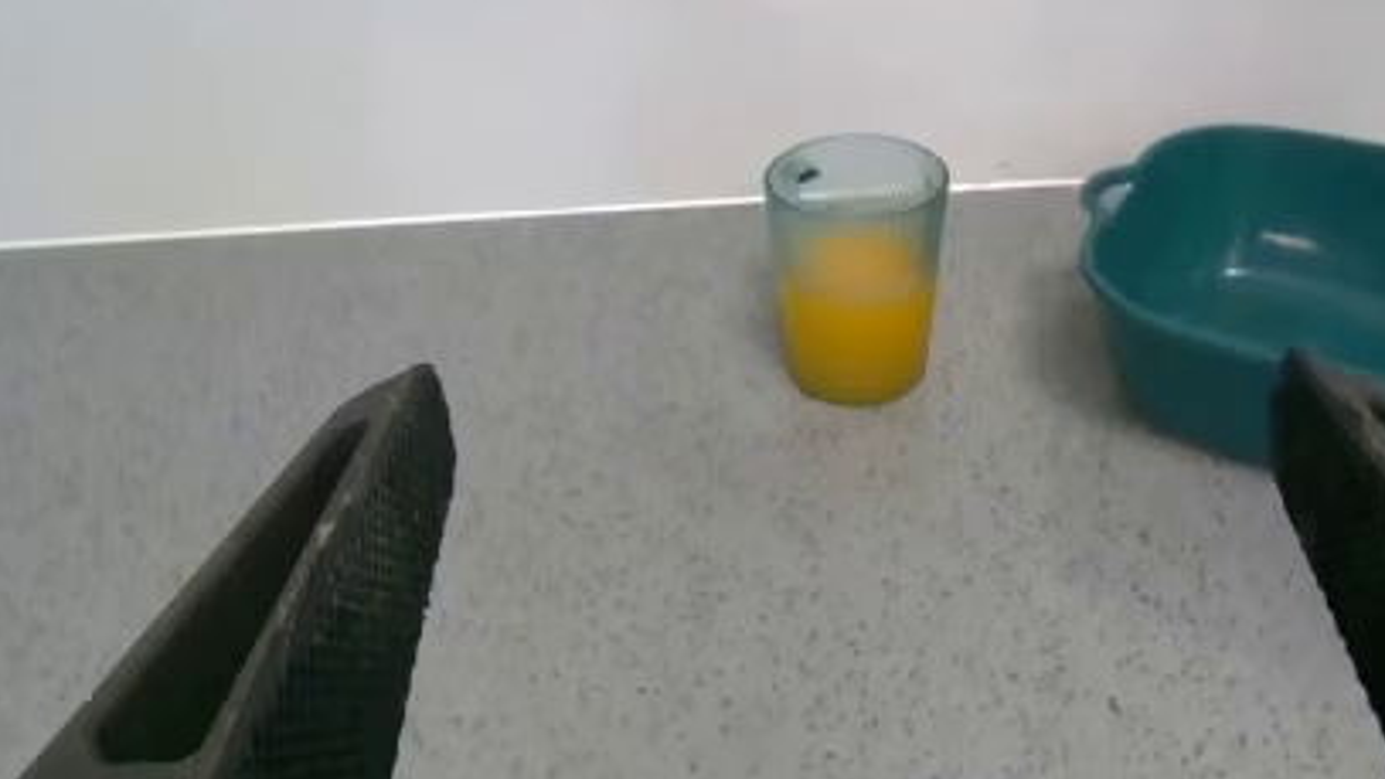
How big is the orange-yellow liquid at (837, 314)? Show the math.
Physical size ≈ 6.9 cm
Edge pixels: (784, 314), (930, 314)
Size in pixels = 930 − 784 = 146 px
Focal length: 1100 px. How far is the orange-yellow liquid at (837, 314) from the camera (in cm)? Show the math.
Distance = focal length × physical size / size in pixels = 1100 × 6.9 / 146 = 52.0 cm
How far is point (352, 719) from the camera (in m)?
0.092
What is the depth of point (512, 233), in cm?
69.3
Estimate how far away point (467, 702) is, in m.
0.418
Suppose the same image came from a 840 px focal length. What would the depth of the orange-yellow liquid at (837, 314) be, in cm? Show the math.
Distance = focal length × physical size / size in pixels = 840 × 6.9 / 146 = 39.7 cm
